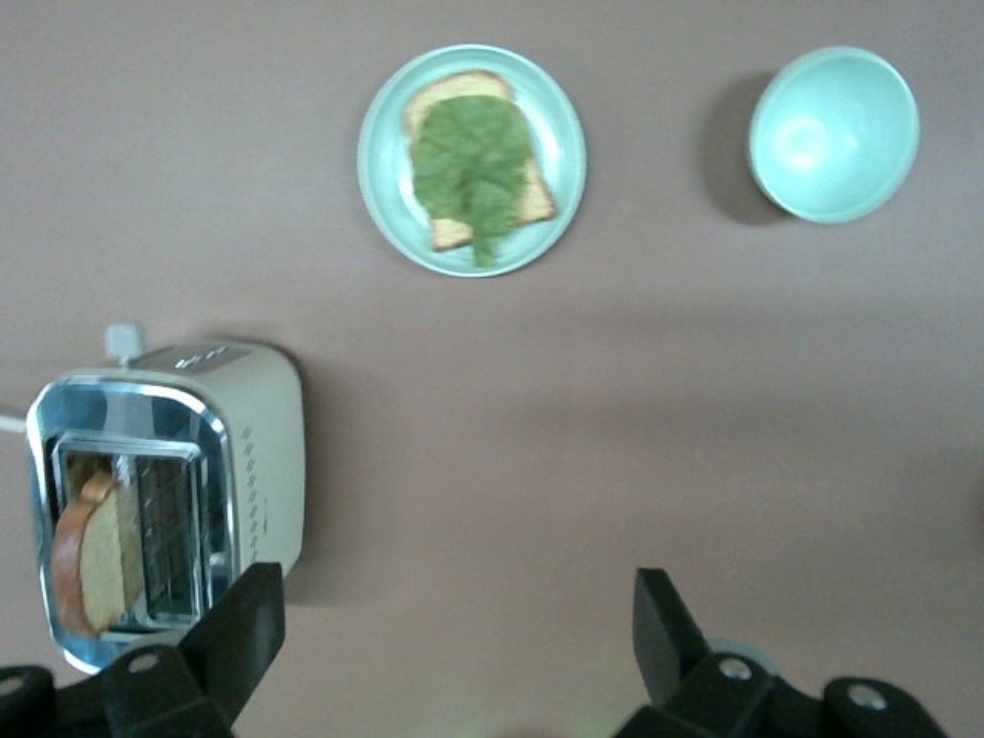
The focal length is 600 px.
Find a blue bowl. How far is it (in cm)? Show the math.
Location: (835, 122)
Edges: (762, 98), (908, 171)
Span in the image = sqrt((908 - 762)^2 + (171 - 98)^2) = 163 px
Actual span: about 13.8 cm
Distance from the camera = focal length * actual span / span in the image = 600 * 13.8 / 163 = 50.8 cm
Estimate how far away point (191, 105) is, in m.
0.549
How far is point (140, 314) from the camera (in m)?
0.592
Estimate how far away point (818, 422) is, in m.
0.604
